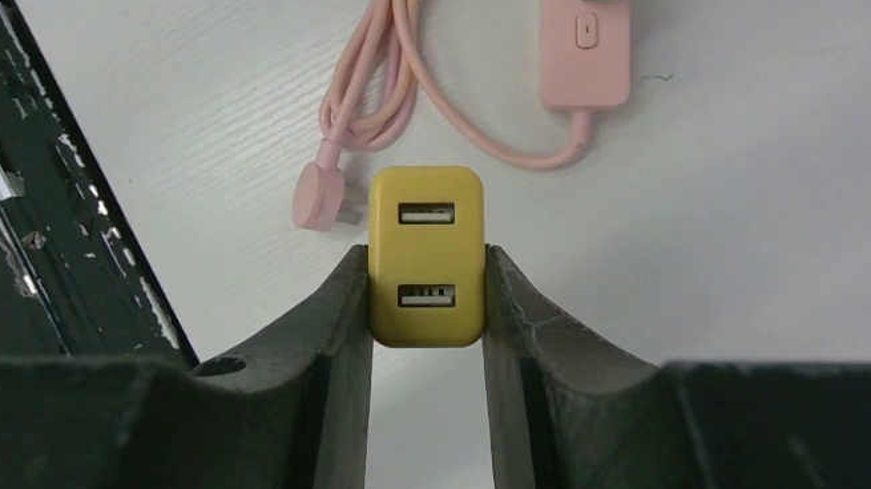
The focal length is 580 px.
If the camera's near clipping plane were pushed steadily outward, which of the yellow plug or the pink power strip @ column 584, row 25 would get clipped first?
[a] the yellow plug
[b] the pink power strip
[a]

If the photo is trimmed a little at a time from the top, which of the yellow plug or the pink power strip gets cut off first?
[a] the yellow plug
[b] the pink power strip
[b]

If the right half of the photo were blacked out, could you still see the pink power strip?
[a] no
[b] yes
[a]

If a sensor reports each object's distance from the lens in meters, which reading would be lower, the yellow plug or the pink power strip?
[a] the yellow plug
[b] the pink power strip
[a]

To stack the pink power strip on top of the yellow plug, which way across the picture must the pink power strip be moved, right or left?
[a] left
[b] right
[a]

